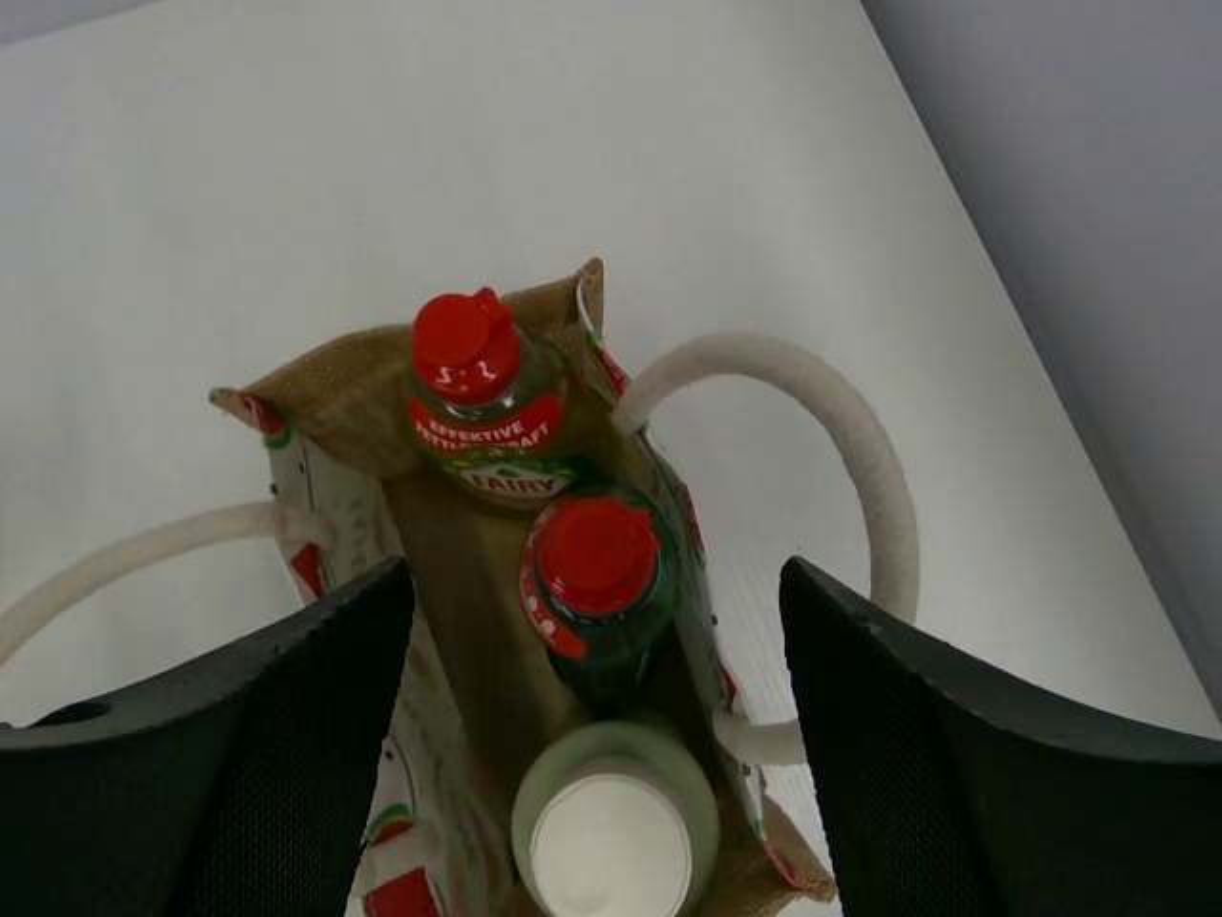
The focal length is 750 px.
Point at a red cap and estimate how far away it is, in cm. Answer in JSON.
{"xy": [478, 392], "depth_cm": 21.2}
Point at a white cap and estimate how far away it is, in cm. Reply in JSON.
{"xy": [611, 835], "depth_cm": 21.5}
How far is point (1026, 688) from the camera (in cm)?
8.6
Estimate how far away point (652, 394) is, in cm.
21.5
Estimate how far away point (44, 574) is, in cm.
38.9
